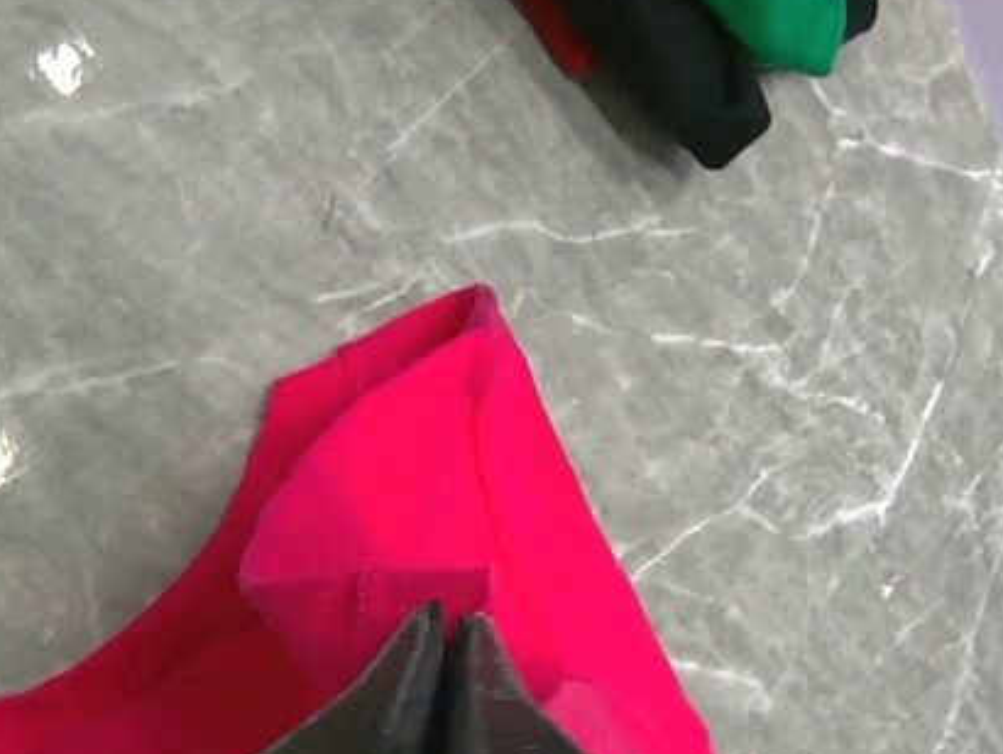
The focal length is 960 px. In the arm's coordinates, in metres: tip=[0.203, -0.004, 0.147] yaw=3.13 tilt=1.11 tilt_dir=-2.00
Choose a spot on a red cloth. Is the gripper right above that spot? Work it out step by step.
Red cloth: at (267, 610)
Going straight down, the gripper lands at: (146, 612)
Error right in the image ≈ 0.015 m
Error up in the image ≈ 0.002 m
Image right, in the arm's axes = (cos(yaw), sin(yaw)) = (cos(3.13), sin(3.13)) = (-1.000, 0.012)
Image up, in the arm's axes = (-sin(yaw), cos(yaw)) = (-0.012, -1.000)
Move = error right × image right + error up × image up = 0.015 × (-1.000, 0.012) + 0.002 × (-0.012, -1.000) = (-0.015, -0.002) m
Goal = tip + move = (0.203, -0.004) + (-0.015, -0.002) = (0.188, -0.006) m
Length of the move = √((-0.015)² + (-0.002)²) = 0.015 m
Lined up (within 0.02 m)? 0.015 < 0.02, so yes
